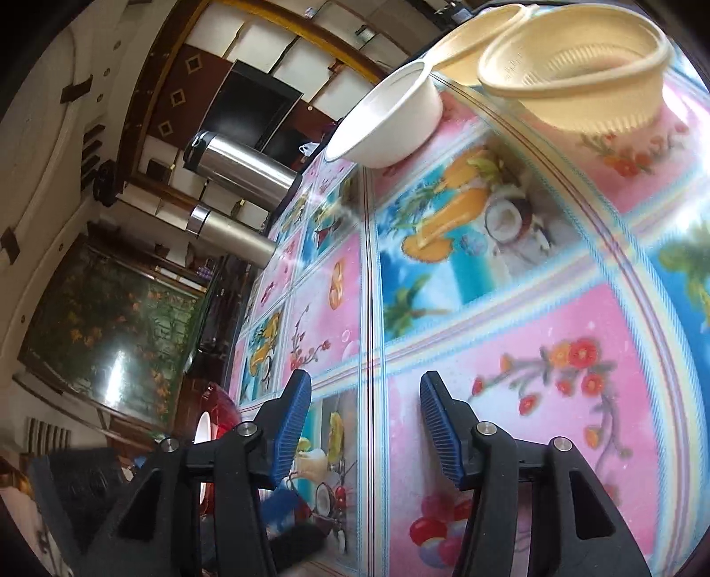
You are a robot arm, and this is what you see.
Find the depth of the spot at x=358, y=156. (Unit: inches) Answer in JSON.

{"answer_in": 8.3}

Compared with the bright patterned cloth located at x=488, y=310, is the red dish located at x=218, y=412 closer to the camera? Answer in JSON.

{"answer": false}

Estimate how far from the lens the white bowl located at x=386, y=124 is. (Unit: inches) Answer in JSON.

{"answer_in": 6.8}

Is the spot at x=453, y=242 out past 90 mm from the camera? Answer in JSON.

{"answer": true}

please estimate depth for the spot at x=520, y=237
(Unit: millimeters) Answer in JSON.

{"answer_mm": 116}

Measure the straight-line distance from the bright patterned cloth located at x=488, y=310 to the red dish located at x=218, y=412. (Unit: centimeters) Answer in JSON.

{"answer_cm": 29.7}

